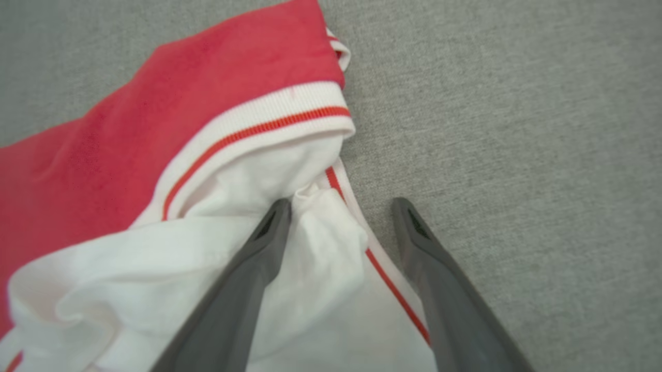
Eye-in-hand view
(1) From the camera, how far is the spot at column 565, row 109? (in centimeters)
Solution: 9.9 centimeters.
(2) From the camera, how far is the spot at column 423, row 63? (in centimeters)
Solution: 10.6 centimeters.
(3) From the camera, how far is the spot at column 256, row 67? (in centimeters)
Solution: 8.7 centimeters.
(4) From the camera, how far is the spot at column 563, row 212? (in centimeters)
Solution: 9.4 centimeters.
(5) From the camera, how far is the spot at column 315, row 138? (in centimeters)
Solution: 8.7 centimeters.
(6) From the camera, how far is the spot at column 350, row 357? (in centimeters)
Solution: 9.2 centimeters.
